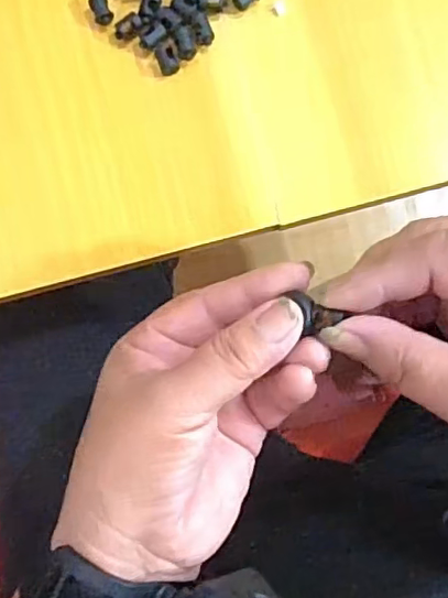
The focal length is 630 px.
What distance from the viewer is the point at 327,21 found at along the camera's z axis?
328 mm

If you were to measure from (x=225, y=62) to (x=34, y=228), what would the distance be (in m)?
0.129

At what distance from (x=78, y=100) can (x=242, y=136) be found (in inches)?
3.43

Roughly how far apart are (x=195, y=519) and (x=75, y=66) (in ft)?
0.767

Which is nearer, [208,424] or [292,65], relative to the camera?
[208,424]

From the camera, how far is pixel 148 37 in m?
0.324

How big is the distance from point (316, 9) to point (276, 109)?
59 mm

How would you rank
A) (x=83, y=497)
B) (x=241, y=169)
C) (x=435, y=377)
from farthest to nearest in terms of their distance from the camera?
(x=241, y=169)
(x=83, y=497)
(x=435, y=377)

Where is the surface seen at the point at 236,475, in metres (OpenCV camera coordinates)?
(0.005, 0.071, 0.253)

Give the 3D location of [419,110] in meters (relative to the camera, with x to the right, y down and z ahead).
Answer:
(0.102, -0.098, 0.329)

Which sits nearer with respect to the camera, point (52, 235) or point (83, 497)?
point (83, 497)

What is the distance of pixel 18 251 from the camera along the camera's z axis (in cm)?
32.2

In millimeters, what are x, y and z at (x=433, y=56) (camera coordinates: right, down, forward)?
(110, -127, 331)

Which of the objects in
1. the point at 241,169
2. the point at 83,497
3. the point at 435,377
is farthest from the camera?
the point at 241,169

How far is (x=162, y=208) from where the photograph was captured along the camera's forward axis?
1.056ft

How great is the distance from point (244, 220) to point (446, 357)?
0.462 ft

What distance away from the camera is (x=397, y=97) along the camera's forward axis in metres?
0.327

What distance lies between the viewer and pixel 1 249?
0.322m

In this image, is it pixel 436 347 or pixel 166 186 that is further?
pixel 166 186

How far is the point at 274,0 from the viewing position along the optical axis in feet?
1.077

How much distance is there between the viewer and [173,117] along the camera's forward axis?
32.5 cm

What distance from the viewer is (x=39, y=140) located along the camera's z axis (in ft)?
1.074

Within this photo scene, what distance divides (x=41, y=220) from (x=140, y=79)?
0.290 ft
